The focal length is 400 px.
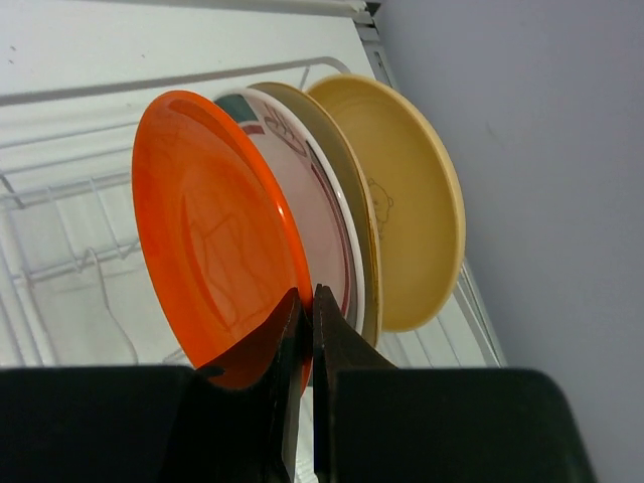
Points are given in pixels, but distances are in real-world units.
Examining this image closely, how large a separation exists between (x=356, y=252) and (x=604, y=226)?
30.9 cm

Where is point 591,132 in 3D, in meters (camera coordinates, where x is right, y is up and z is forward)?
(0.249, 0.104, 0.366)

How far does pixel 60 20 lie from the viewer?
375mm

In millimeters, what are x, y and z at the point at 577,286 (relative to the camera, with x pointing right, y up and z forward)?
(262, -43, 407)

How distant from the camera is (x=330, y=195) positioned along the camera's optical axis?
0.20 metres

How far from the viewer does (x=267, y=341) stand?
3.64 inches

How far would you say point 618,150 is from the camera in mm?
351

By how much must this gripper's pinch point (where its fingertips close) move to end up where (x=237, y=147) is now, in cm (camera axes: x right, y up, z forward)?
(-2.5, 5.4, -0.8)

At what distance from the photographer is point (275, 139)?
243 millimetres

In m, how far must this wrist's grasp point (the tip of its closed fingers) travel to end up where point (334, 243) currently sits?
0.07

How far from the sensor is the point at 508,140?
0.44 meters

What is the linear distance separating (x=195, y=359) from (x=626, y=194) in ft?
1.26

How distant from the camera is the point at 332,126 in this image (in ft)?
0.66

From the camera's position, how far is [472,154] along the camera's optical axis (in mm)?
483

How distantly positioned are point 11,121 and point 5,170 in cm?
4.6

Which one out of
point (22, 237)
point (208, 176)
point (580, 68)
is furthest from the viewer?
point (580, 68)

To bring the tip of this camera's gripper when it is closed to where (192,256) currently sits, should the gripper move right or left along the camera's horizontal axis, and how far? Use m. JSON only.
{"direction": "left", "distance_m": 0.069}

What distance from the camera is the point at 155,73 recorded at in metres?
0.40

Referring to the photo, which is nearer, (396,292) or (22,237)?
(396,292)

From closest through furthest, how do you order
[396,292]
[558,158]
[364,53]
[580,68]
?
[396,292], [580,68], [558,158], [364,53]

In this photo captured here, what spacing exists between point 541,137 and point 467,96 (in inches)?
4.26

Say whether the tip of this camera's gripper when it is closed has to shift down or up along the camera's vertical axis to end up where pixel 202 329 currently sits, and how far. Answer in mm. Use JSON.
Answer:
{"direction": "down", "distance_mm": 29}

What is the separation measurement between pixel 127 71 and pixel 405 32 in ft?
1.17

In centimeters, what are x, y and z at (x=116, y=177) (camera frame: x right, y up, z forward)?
(-18.5, 6.0, 35.1)

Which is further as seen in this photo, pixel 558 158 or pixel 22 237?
pixel 558 158

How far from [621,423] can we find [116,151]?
1.826 feet

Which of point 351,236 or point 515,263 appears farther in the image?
point 515,263
